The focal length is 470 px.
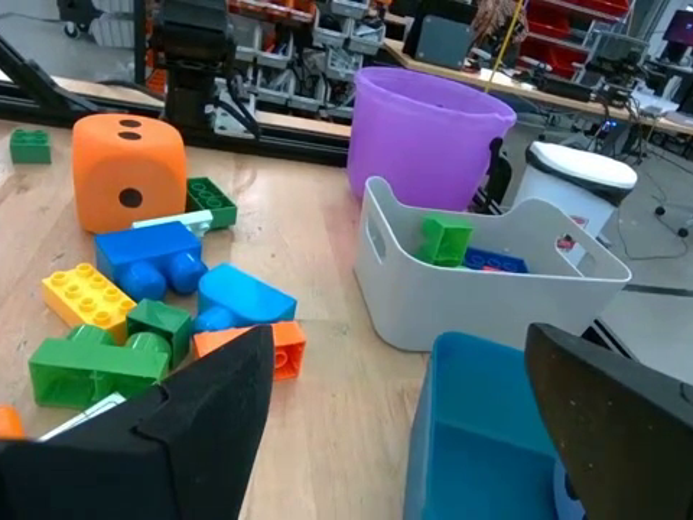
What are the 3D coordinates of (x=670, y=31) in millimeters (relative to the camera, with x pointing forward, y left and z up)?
(4157, -2936, 2072)

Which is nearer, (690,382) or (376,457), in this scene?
(376,457)

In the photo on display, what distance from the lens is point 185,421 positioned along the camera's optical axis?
63 mm

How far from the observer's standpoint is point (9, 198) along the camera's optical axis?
398 mm

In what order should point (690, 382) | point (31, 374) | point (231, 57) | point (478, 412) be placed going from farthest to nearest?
point (690, 382), point (231, 57), point (478, 412), point (31, 374)

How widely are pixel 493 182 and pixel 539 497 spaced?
0.415 m

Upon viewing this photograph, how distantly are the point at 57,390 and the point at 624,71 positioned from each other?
3388 mm

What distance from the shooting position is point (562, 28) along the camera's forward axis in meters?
3.814

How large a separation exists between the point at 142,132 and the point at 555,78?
2450mm

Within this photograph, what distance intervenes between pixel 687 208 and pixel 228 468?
4346 millimetres

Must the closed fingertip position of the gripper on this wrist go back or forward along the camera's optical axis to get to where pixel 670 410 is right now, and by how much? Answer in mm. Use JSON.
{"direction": "back", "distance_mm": 46}

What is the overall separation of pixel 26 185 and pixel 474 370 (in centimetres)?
41.2

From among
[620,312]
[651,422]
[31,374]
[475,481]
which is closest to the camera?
[651,422]

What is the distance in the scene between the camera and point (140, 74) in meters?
2.325

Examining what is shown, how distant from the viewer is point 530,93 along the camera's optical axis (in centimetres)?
216.6

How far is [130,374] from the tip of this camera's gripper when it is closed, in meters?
0.185

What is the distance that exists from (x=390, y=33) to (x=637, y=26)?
3491 mm

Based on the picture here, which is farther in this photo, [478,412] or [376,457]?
[478,412]

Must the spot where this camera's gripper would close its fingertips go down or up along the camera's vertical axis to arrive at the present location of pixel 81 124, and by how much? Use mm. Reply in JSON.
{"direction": "up", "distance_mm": 123}

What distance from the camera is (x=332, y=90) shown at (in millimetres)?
2197

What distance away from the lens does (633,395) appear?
6.9 centimetres

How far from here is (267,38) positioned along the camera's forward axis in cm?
212.6

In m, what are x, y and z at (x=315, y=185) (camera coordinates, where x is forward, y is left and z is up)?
(0.558, 0.037, 0.088)

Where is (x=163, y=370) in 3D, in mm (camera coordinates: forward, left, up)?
(250, 98, -59)

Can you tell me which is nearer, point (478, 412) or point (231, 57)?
point (478, 412)

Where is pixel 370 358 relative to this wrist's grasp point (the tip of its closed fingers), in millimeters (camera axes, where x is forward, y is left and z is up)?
(223, -5, -51)

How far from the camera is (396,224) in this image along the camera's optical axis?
424mm
